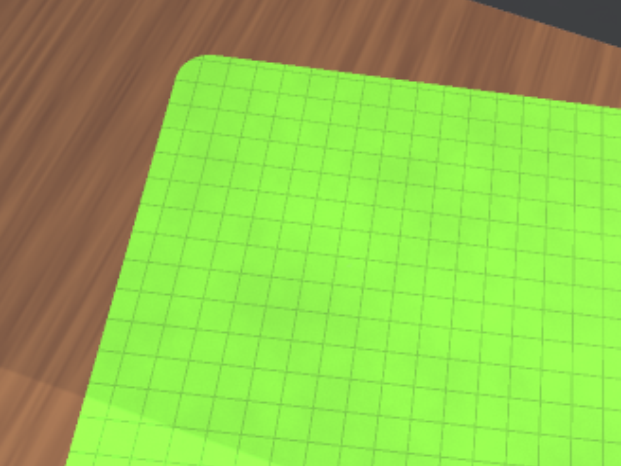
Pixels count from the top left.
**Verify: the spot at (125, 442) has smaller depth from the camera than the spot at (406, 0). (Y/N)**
Y.

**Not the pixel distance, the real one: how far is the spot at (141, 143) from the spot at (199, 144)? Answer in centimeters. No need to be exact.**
3

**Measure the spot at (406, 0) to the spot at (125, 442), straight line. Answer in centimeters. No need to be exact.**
28

